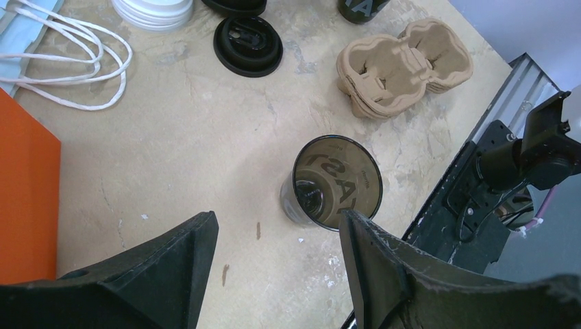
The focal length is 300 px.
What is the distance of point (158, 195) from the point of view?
30.0cm

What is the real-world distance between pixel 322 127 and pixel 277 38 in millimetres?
129

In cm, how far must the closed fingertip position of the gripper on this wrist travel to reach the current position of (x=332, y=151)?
16.1

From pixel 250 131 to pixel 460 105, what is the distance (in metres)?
0.353

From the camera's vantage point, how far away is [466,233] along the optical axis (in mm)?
399

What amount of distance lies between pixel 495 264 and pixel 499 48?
0.437 metres

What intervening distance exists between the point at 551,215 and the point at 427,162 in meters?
0.237

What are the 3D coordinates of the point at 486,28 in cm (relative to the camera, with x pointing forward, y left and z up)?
(57.4, -37.7, 27.4)

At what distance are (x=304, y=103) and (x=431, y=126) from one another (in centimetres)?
20.5

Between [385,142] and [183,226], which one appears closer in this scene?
[183,226]

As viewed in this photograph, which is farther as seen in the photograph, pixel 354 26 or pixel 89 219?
pixel 354 26

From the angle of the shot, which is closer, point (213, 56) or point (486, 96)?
point (213, 56)

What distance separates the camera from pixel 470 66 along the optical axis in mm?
417

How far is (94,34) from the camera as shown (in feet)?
1.031

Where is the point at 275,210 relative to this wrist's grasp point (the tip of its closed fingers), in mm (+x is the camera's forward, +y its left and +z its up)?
(186, 14, -23)

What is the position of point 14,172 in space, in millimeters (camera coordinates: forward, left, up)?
(202, 195, -3)

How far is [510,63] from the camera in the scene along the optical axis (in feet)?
1.920

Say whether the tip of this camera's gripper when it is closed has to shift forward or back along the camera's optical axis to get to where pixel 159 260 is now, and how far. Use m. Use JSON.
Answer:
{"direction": "back", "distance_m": 0.061}

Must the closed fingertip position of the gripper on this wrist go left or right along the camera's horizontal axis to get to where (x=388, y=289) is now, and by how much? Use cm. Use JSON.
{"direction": "right", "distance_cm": 3.6}

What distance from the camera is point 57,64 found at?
302 mm

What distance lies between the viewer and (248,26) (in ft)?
1.210

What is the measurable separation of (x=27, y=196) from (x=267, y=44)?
0.288 meters

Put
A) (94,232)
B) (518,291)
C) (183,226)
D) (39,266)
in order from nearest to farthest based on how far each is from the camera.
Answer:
(518,291), (183,226), (39,266), (94,232)

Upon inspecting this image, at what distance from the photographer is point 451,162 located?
438 mm

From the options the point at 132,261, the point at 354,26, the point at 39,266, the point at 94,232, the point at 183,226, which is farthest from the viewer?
the point at 354,26

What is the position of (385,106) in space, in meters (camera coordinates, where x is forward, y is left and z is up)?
(0.354, -0.109, 0.073)

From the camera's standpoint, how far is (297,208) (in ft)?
0.856
